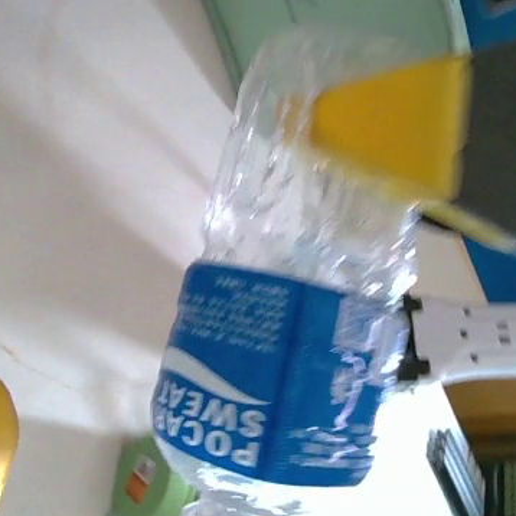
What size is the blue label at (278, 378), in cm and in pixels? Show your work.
Actual size ≈ 5.5 cm
Opposite edges: (167, 348), (378, 406)
Apparent size = √((378 − 167)² + (406 − 348)²) = 219 px
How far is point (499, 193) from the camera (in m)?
0.131
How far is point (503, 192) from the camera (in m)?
0.131
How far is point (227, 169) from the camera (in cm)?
16.7
